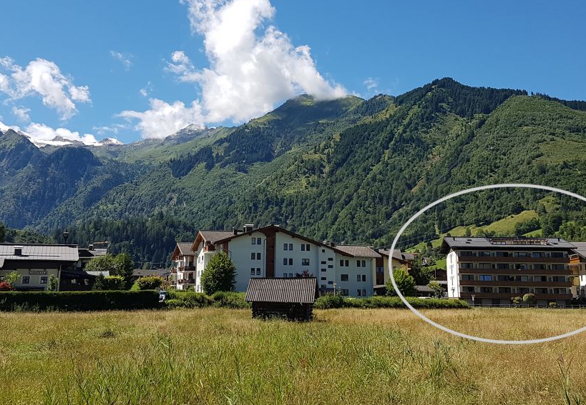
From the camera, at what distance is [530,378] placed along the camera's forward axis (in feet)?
50.4

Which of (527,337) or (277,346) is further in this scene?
(527,337)

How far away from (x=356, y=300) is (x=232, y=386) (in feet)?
178

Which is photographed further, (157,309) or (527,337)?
(157,309)

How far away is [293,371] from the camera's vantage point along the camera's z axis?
1647 centimetres

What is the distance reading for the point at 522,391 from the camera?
14.2m

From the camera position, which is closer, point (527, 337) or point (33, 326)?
point (527, 337)

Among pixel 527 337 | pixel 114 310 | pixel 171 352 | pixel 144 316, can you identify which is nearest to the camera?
pixel 171 352

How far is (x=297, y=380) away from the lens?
1506 centimetres

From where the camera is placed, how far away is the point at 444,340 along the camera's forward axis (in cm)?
2478

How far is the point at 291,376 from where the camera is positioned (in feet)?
51.5

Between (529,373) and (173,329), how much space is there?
21.5 m

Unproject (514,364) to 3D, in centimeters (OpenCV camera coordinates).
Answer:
(704, 513, 1759)

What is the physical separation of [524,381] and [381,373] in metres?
3.90

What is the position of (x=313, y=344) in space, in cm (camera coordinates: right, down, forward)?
(85, 563, 2223)

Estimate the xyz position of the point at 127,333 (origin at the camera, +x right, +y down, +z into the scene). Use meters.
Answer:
(-9.29, 7.32, 31.75)

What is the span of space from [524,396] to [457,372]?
9.08ft

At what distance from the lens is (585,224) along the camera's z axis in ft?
247

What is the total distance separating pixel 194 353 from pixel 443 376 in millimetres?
8817

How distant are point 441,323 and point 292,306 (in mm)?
11575

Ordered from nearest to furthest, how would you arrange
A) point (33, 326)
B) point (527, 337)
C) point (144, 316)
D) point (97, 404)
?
point (97, 404)
point (527, 337)
point (33, 326)
point (144, 316)

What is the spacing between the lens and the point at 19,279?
80.8m

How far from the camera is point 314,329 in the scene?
30342 millimetres
